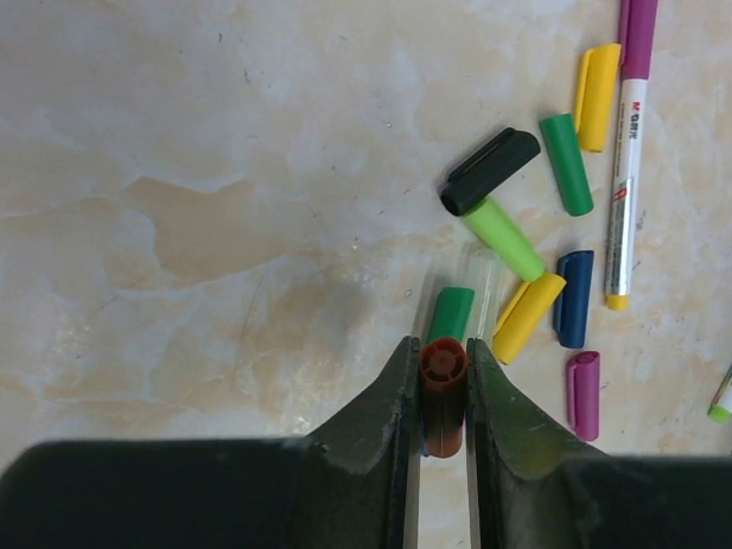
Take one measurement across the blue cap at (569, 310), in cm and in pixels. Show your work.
True span ≈ 4.1 cm
Edge pixels: (566, 346), (576, 252)
Span in the image = √((576 − 566)² + (346 − 252)²) = 95 px
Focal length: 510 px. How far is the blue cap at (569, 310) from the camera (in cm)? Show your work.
Distance from the camera = focal length × true span ÷ span in the image = 510 × 4.1 ÷ 95 = 22.0 cm
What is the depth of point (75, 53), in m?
0.121
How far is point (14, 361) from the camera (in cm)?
12.5
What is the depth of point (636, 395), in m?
0.265
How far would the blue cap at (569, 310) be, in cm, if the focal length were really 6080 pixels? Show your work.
Distance from the camera = focal length × true span ÷ span in the image = 6080 × 4.1 ÷ 95 = 262.4 cm
